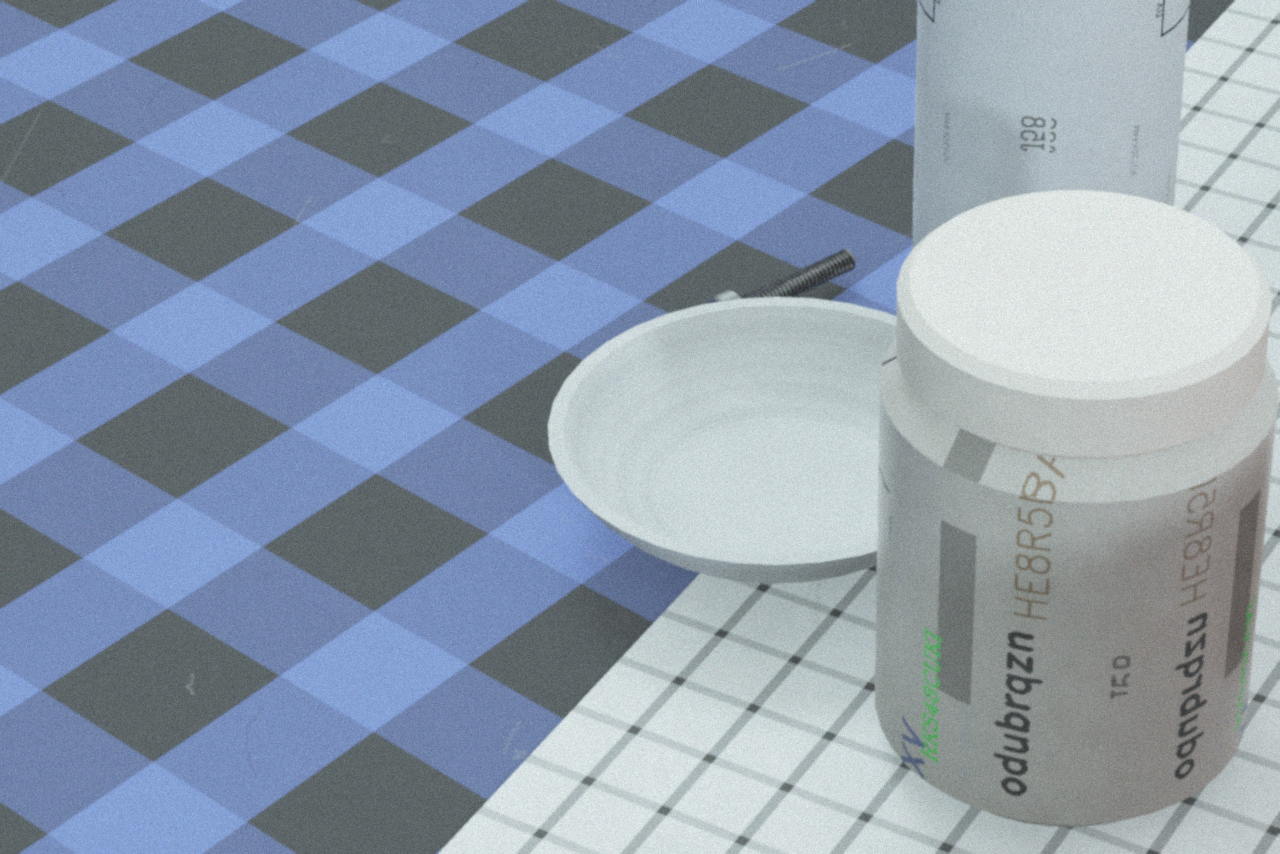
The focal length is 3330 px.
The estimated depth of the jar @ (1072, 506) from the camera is 52.3cm.
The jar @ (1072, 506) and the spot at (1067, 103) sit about 13.1cm from each other.
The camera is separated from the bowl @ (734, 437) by 65.8cm.
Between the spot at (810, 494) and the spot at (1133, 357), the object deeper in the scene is the spot at (810, 494).
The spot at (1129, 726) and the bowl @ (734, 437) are 13.4cm apart.
